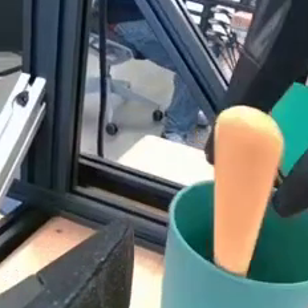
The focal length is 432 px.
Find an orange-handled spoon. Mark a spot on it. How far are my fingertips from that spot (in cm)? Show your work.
Where the fingertips would meet: at (226, 244), depth ≈ 10.9 cm
Orange-handled spoon: at (242, 202), depth ≈ 13.7 cm
Forward = object depth − fingertip depth = 13.7 − 10.9 = 2.8 cm
Right of the fingertips ≈ 0.8 cm
Down from the fingertips ≈ -0.9 cm
Distance = √(forward² + right² + down²) = √(2.8² + 0.8² + (-0.9)²) = 3.0 cm
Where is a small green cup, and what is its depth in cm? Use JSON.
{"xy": [236, 290], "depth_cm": 17.3}
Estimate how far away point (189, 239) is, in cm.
22.1
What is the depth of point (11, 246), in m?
0.315
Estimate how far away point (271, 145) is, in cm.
12.0
